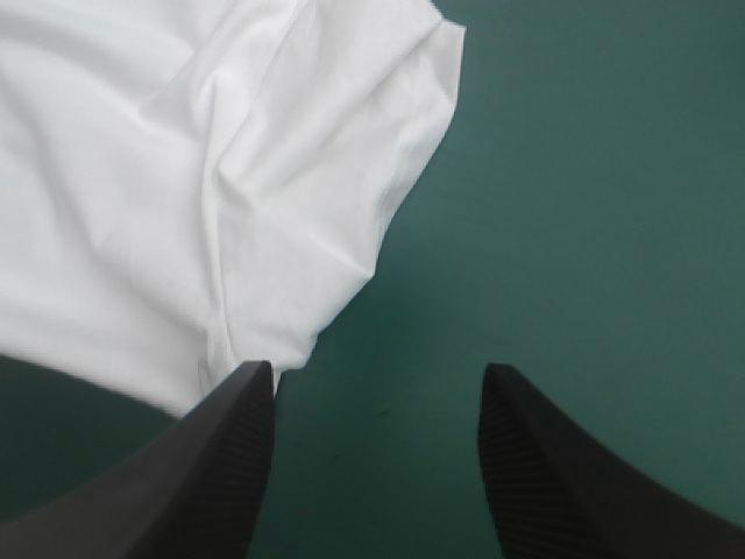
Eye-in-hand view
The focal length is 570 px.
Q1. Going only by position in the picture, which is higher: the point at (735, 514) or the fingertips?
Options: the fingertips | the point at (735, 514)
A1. the fingertips

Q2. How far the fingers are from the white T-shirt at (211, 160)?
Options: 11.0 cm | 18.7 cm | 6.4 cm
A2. 18.7 cm

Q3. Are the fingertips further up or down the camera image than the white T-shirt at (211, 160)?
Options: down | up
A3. down

